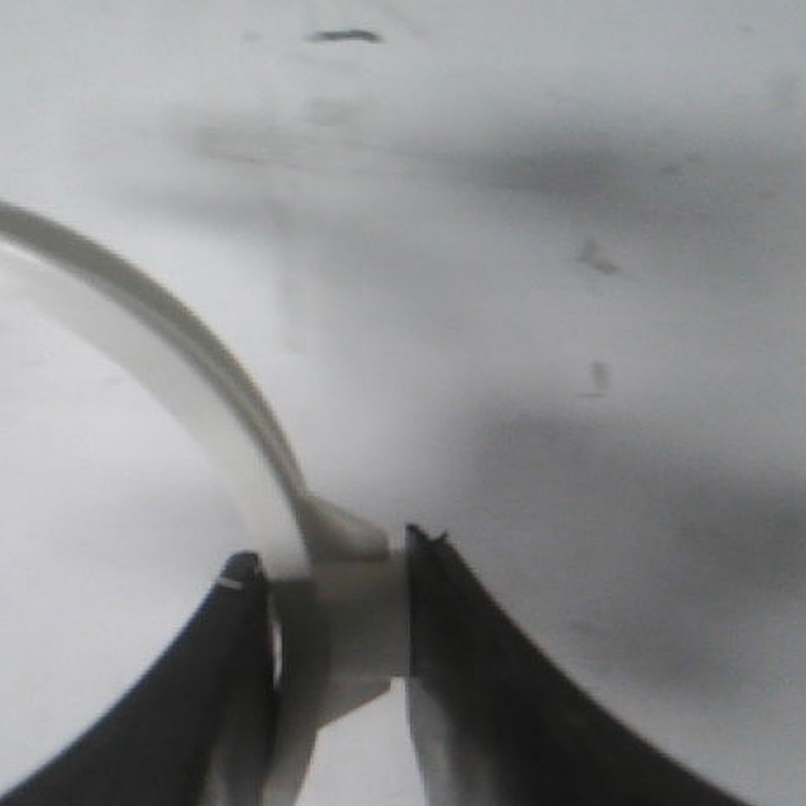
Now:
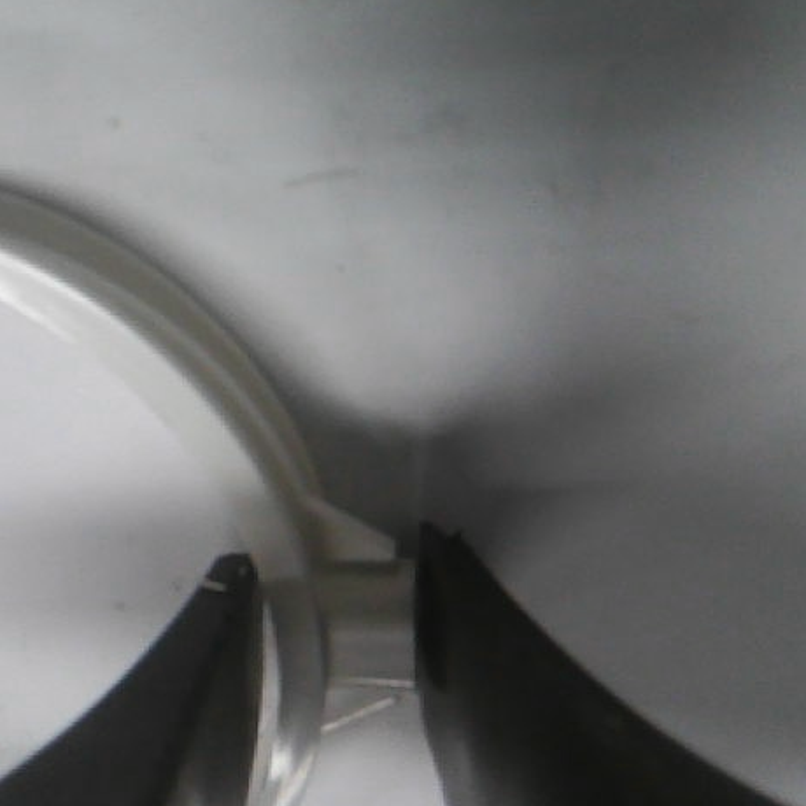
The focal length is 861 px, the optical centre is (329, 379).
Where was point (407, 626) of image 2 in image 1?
moved
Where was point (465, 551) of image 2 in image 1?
on the gripper
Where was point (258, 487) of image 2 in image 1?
moved
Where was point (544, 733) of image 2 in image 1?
on the gripper
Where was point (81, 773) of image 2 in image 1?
on the gripper
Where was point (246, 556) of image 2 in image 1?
on the gripper
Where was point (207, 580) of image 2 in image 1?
on the gripper
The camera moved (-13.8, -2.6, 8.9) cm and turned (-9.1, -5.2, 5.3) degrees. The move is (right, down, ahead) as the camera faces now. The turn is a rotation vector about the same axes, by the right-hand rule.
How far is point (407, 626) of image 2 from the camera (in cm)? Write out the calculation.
Match in image 1: it moved, so can't triangulate
Depth by eye: about 11.4 cm
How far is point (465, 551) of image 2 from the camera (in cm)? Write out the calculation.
Match in image 1: it moves with the camera, so can't triangulate
Depth by eye: about 11.1 cm
